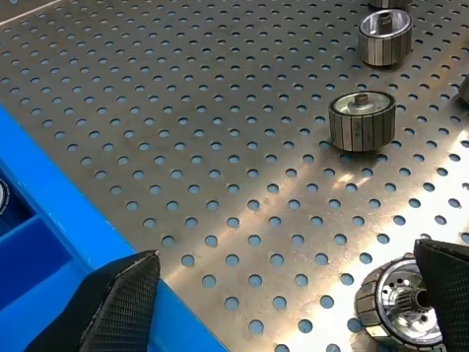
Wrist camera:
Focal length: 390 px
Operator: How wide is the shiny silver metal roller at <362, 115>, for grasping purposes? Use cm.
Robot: About 3.8 cm
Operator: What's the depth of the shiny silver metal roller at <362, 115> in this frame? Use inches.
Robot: About 8.7 in
